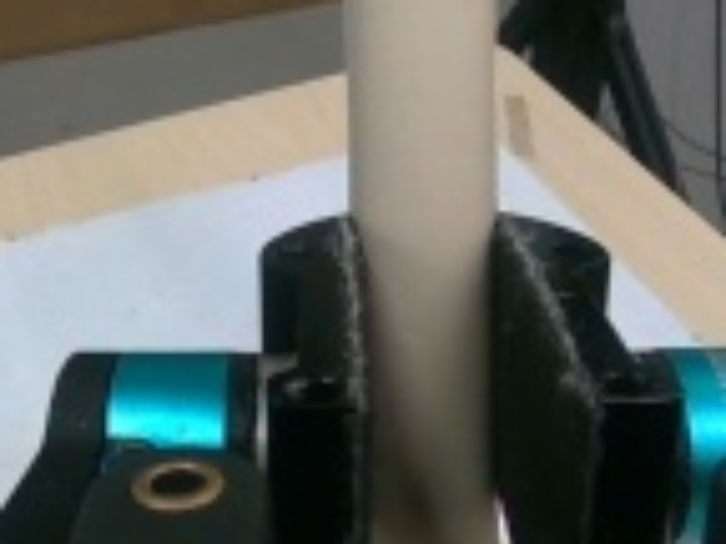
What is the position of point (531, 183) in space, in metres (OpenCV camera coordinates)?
(0.087, -0.046, 0.574)

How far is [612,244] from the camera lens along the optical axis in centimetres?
54.5

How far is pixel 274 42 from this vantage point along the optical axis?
1965 millimetres

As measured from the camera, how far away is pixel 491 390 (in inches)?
4.17

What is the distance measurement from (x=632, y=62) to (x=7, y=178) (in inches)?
41.65

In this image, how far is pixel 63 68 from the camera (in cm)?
188.6

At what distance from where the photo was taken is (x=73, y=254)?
0.528 m

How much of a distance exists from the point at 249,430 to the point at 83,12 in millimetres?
1949

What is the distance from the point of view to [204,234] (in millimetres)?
540

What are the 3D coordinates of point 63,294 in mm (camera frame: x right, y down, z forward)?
(-140, 10, 505)

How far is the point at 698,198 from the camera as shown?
166.5cm

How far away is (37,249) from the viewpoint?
530 millimetres

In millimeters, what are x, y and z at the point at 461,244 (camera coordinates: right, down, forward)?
(9, -3, 101)

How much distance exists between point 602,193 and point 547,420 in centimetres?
52.2

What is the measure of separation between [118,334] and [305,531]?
42.2cm

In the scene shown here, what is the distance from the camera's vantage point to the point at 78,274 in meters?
0.515
